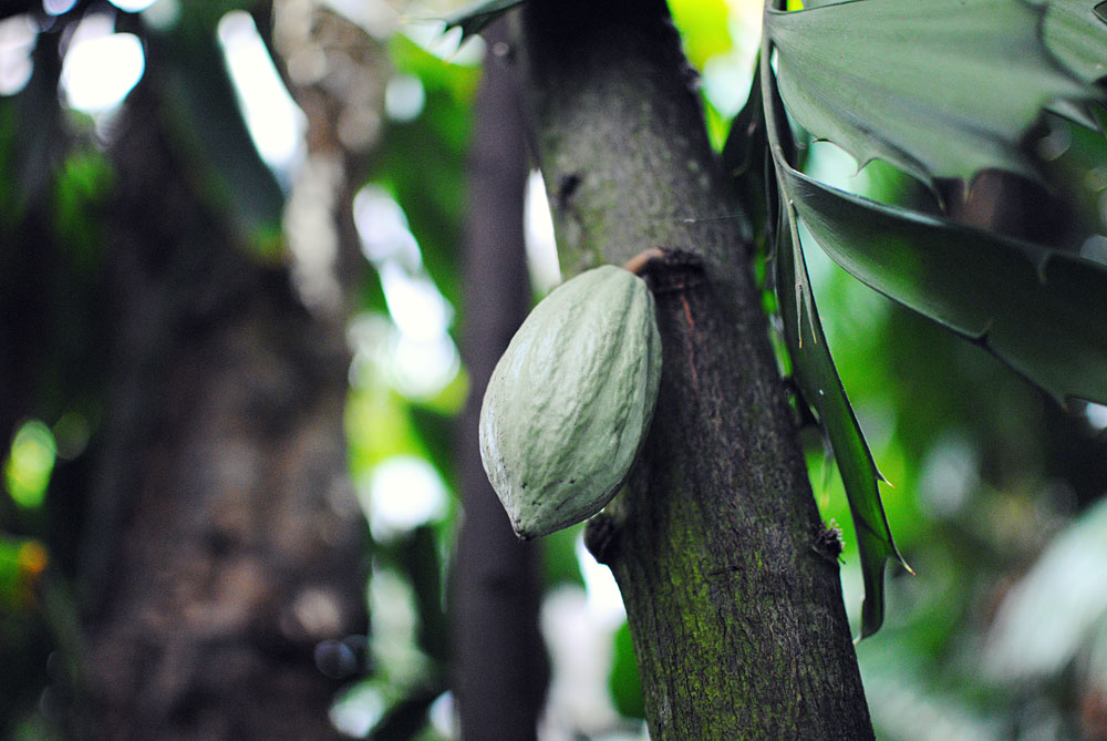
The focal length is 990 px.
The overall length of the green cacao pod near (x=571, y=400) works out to 0.145 m.
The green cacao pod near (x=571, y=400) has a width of 0.083 m.
